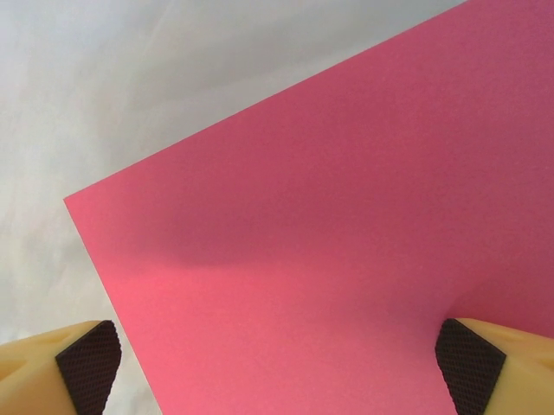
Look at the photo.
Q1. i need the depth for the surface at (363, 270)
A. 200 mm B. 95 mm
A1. B

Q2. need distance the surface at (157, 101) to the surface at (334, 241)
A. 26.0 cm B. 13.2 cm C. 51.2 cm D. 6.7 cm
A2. D

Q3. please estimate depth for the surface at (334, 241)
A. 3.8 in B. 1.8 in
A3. A

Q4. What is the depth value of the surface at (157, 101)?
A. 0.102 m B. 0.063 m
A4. A

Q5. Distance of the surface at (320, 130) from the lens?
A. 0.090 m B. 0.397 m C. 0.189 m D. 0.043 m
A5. A

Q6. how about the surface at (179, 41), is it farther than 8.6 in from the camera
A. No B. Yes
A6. A

